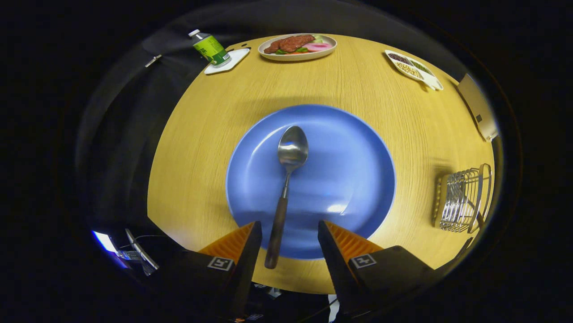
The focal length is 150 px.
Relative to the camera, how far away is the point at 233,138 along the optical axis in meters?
0.223

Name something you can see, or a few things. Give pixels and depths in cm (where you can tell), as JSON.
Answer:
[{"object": "tan box", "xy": [478, 106]}, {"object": "green-labelled bottle", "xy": [209, 47]}, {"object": "blue plate", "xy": [348, 153], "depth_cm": 17.4}, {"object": "spoon", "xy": [286, 179], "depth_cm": 17.5}, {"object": "white divided tray", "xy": [414, 67]}, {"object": "wire cutlery holder", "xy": [463, 199]}]

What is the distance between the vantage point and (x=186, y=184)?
22.6 centimetres

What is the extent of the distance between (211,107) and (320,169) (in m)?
0.266

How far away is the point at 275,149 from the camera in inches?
7.60

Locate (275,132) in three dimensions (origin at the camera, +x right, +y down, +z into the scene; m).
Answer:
(-0.019, -0.055, 0.194)

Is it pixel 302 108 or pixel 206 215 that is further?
pixel 206 215

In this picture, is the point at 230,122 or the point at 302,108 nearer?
the point at 302,108

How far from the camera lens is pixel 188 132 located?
0.841 ft

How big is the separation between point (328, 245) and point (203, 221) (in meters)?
0.206

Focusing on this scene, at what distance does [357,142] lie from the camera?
6.81 inches

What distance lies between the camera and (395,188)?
13.3 centimetres

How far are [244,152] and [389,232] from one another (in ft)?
0.760

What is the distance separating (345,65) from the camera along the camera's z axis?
0.722 feet

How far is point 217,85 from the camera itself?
0.912 feet

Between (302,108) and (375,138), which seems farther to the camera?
(302,108)

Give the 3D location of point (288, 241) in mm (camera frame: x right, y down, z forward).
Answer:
(-2, 104, 160)

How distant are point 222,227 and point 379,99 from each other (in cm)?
35.0
